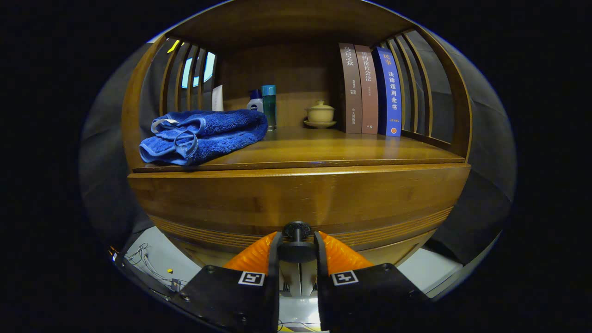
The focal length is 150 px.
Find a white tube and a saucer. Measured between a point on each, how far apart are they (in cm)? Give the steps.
White tube: pixel (217, 98), depth ≈ 31.5 cm
Saucer: pixel (320, 125), depth ≈ 34.8 cm
Gap across the image ≈ 28.7 cm
Depth gap = 34.8 − 31.5 = 3.3 cm
Total distance = √(gap across the image² + depth gap²) = √(28.7² + 3.3²) = 28.9 cm
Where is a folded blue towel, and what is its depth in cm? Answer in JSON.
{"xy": [203, 135], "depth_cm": 14.0}
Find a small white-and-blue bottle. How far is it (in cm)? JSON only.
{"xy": [254, 102], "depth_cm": 35.3}
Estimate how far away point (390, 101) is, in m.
0.243
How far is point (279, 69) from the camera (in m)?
0.355
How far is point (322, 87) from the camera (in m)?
0.383
